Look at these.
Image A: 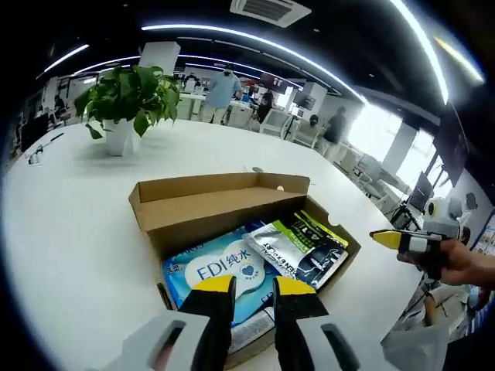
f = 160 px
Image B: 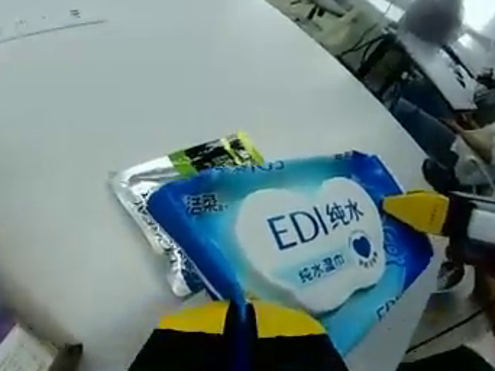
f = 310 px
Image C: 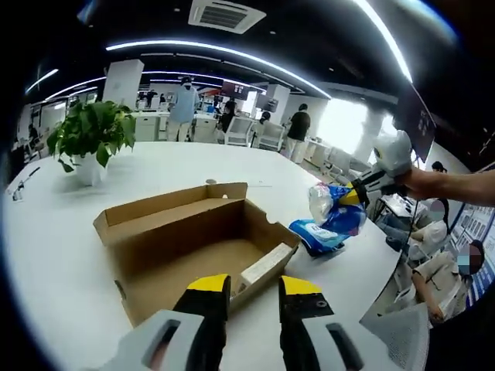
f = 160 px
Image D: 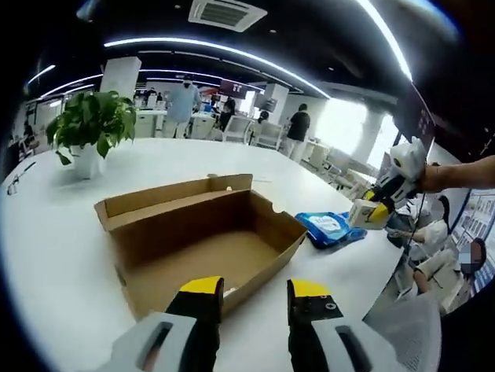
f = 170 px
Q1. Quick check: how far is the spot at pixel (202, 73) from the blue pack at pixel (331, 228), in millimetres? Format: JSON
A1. {"answer_mm": 6142}

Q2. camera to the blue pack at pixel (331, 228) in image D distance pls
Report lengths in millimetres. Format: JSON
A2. {"answer_mm": 380}

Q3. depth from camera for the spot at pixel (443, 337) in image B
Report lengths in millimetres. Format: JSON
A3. {"answer_mm": 611}

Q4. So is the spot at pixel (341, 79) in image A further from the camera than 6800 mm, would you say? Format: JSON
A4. {"answer": false}

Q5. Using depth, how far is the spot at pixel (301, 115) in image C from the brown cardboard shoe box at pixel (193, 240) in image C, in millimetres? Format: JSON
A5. {"answer_mm": 3270}

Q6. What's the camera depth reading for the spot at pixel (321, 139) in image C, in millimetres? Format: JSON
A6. {"answer_mm": 4185}

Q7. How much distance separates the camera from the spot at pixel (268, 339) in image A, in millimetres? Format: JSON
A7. {"answer_mm": 159}

